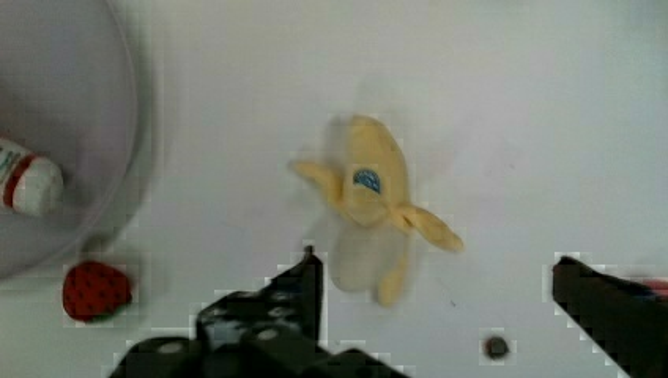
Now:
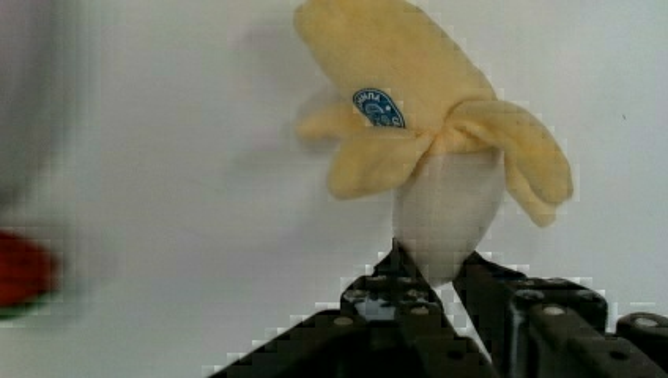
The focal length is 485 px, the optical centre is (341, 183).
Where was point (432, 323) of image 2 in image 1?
on the gripper
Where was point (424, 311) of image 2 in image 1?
on the gripper
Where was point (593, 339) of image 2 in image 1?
on the gripper
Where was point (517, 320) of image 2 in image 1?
on the gripper
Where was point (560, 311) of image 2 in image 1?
on the gripper
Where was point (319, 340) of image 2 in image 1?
on the gripper
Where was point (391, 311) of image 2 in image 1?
on the gripper
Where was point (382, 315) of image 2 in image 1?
on the gripper
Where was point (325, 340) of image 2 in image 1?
on the gripper
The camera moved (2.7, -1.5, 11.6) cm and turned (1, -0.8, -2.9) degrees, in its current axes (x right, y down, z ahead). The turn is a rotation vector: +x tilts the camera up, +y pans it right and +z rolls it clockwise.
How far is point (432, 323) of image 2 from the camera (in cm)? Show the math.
Match in image 1: it moves with the camera, so can't triangulate
Estimated depth ≈ 10.7 cm
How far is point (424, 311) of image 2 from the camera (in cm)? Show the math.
Match in image 1: it moves with the camera, so can't triangulate
Estimated depth ≈ 11.6 cm
